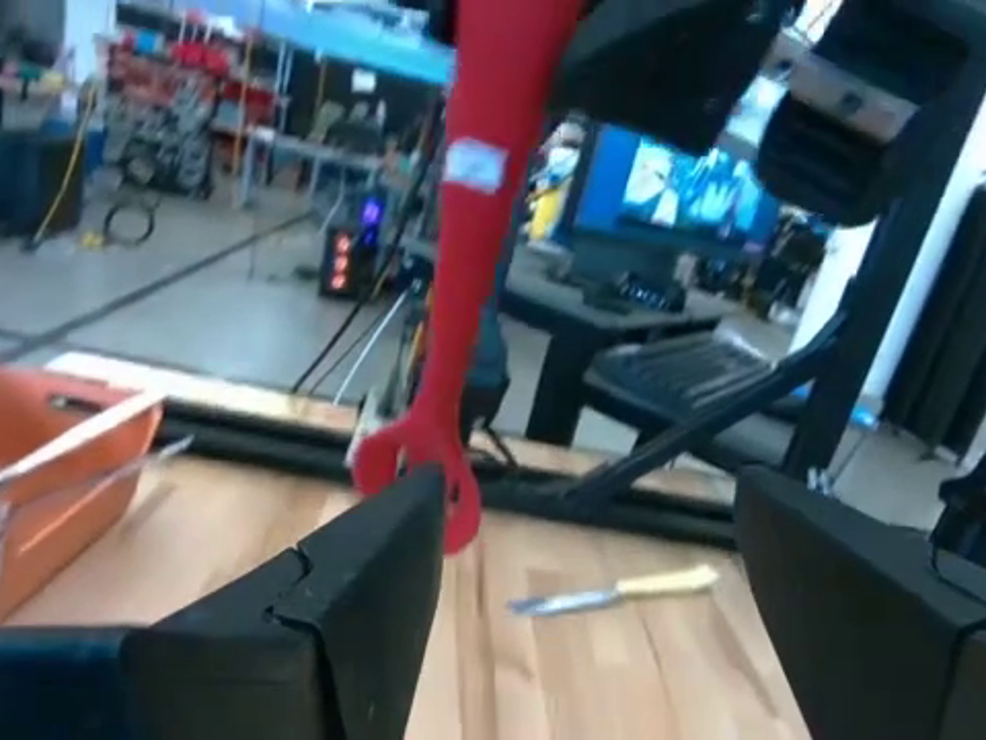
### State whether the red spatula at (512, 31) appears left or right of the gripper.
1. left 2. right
1

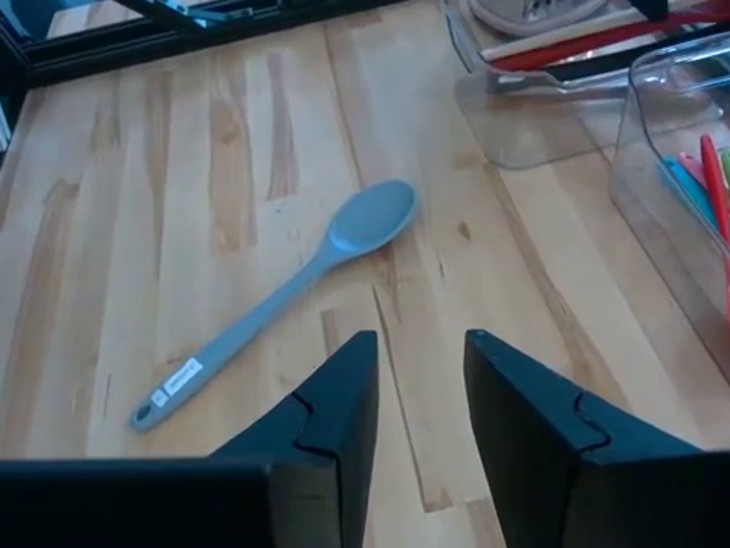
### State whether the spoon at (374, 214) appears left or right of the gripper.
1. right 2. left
2

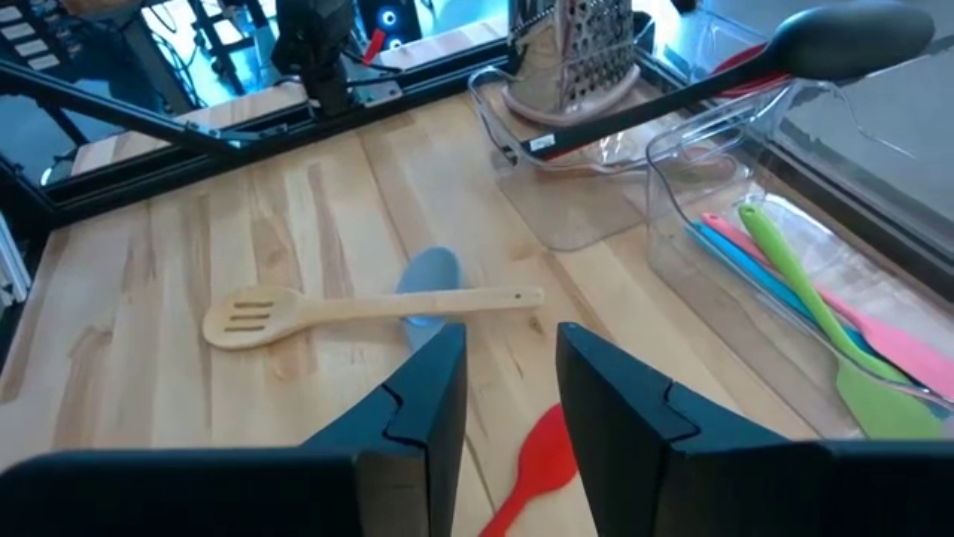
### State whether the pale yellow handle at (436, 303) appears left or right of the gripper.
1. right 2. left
2

